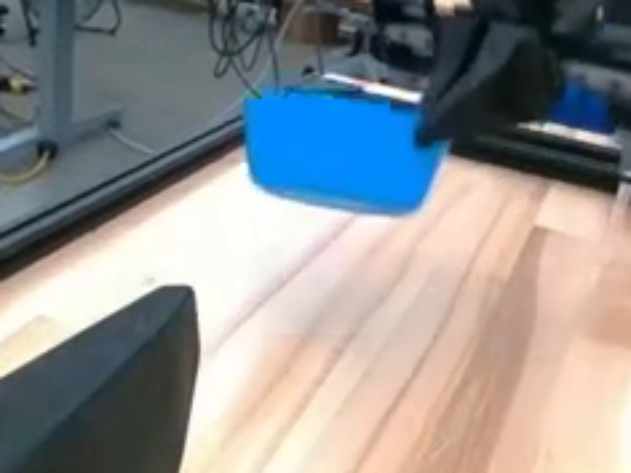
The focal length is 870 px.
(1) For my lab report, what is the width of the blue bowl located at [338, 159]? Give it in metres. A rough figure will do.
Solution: 0.06 m
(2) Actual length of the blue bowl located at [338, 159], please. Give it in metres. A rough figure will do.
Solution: 0.10 m
